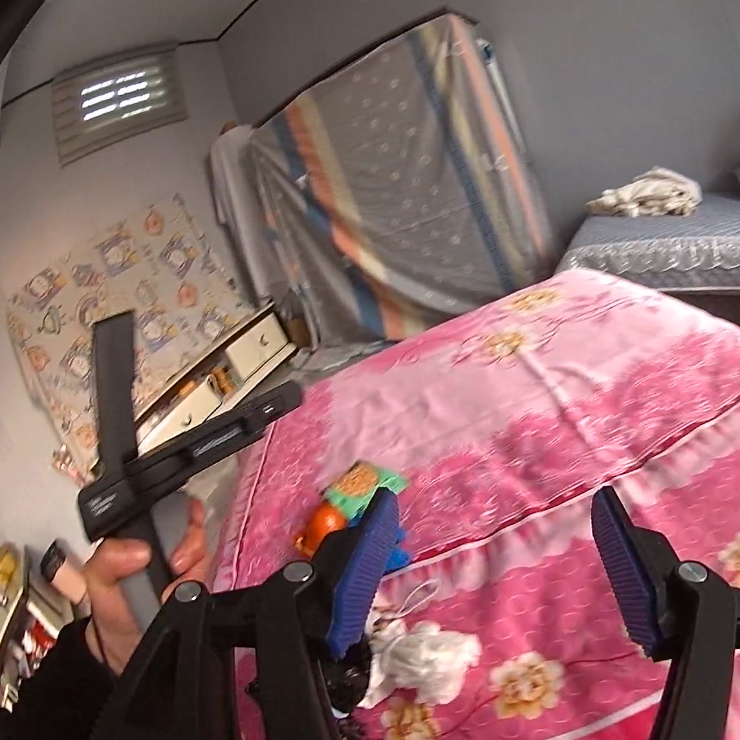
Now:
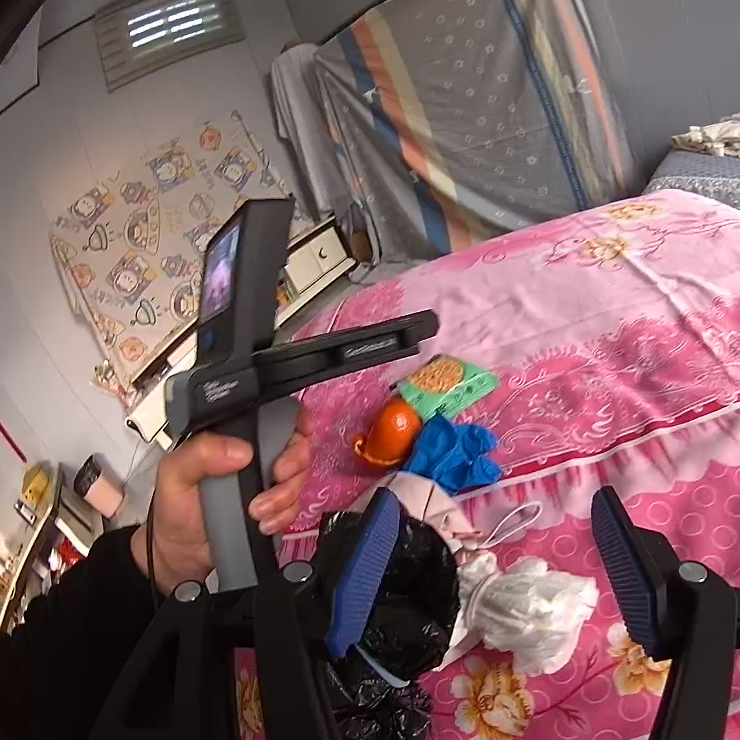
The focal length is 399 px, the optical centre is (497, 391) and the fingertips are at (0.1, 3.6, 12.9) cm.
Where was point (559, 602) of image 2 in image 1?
[443, 651]
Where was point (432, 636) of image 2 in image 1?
[353, 677]
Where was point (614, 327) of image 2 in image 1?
[504, 425]
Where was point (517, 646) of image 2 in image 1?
[417, 684]
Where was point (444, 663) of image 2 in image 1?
[372, 701]
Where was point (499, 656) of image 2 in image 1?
[410, 694]
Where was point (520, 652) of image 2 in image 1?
[420, 688]
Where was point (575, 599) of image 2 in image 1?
[457, 649]
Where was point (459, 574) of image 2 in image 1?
[376, 636]
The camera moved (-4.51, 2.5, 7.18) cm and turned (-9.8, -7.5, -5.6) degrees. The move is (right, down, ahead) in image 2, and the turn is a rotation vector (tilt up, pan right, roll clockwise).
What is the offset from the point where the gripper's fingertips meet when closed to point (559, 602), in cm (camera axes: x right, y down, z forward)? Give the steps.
In image 1: (443, 651)
Lens distortion: too large to triangulate
Estimated depth ≈ 15.6 cm
Right of the camera ≈ 2.7 cm
Down from the camera ≈ 9.3 cm
Offset = (right, down, depth) - fingertips = (2.7, 9.3, 15.6) - (0.1, 3.6, 12.9) = (2.6, 5.7, 2.7) cm
Would the fingertips close on that exact spot? no
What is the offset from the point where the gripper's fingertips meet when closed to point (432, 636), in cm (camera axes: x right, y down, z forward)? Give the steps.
In image 1: (353, 677)
Lens distortion: too large to triangulate
Estimated depth ≈ 13.7 cm
Right of the camera ≈ -2.6 cm
Down from the camera ≈ 9.9 cm
Offset = (right, down, depth) - fingertips = (-2.6, 9.9, 13.7) - (0.1, 3.6, 12.9) = (-2.7, 6.3, 0.8) cm
Would the fingertips close on that exact spot? no
